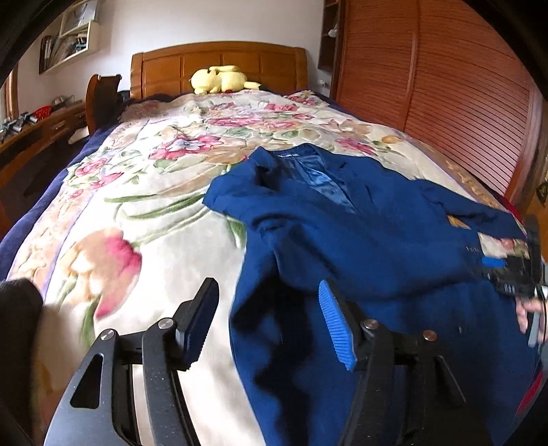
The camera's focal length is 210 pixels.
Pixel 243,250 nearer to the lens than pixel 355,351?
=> No
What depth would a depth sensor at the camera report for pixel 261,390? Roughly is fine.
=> 114 mm
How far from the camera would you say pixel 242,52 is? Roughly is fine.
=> 1160 mm
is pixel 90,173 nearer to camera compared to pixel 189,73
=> Yes
